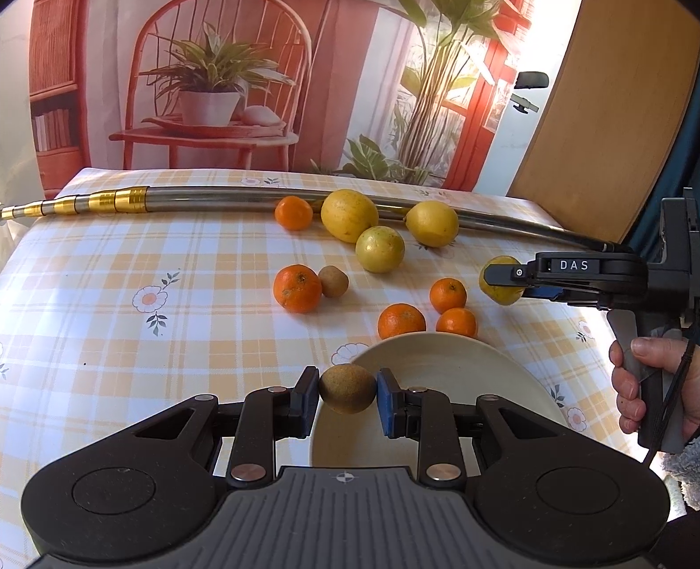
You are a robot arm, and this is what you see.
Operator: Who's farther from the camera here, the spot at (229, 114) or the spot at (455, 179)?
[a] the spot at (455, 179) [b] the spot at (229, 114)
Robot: a
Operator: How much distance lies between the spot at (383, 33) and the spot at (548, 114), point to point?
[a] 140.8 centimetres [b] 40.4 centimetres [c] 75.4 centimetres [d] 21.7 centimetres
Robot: b
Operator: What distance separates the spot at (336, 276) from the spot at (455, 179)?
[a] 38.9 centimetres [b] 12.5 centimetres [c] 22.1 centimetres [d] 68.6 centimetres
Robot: d
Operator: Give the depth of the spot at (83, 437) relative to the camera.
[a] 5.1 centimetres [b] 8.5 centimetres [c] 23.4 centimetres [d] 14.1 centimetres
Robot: d
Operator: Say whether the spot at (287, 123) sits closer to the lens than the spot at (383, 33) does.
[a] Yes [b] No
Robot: b
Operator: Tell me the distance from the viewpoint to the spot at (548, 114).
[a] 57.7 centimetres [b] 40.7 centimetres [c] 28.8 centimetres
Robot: a
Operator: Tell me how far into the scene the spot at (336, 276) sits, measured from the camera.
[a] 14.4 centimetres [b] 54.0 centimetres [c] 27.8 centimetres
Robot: c
